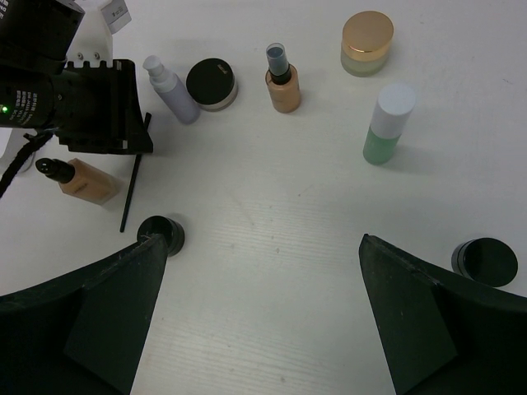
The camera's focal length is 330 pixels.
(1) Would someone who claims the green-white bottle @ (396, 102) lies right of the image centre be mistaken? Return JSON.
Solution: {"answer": "no"}
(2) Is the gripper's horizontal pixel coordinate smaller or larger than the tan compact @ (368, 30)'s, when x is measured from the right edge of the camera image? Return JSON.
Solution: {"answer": "larger"}
